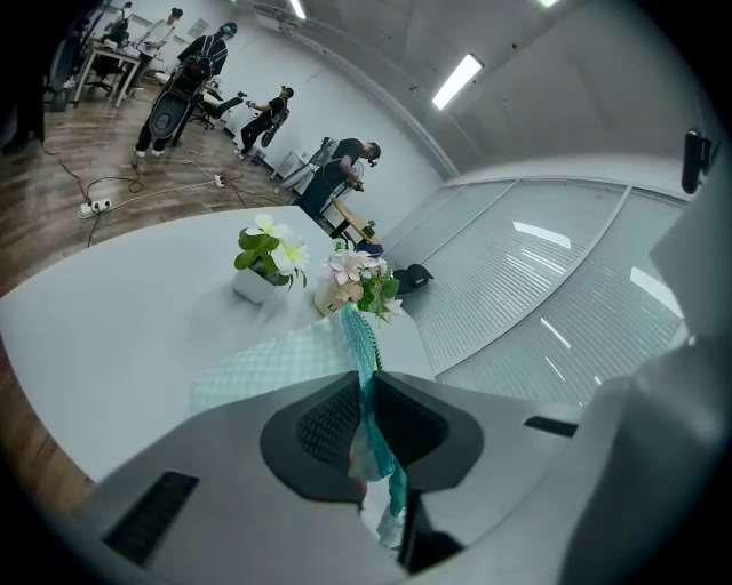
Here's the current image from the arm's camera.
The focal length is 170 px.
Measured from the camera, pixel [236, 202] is 62.4 in away.
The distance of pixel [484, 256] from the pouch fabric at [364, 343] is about 49.8 in.
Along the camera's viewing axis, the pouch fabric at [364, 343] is 4.7 in out.
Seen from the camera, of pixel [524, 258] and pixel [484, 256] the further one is pixel [484, 256].
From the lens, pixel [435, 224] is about 79.8 in away.
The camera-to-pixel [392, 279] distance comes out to 15.3 in.
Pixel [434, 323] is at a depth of 39.0 in.
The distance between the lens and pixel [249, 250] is 8.2 in.
